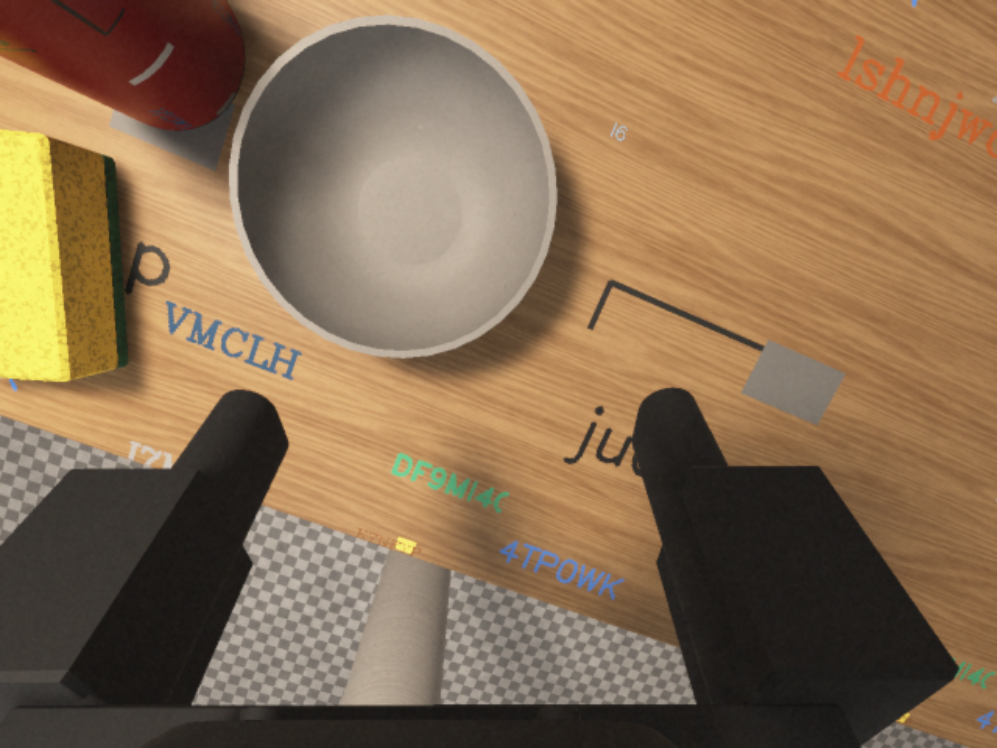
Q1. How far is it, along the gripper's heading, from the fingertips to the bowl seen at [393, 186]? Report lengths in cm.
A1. The bowl seen at [393, 186]: 14.0 centimetres.

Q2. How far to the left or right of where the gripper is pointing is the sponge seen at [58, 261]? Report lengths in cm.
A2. 16.5 centimetres to the left, roughly.

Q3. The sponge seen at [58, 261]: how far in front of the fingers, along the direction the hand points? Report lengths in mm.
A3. 90 millimetres more.

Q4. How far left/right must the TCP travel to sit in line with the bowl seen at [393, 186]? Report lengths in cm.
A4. Looks like 3.8 centimetres to the left.

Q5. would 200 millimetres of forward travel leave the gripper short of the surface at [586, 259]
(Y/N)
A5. N.

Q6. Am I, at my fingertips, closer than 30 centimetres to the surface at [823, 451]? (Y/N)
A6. Y.

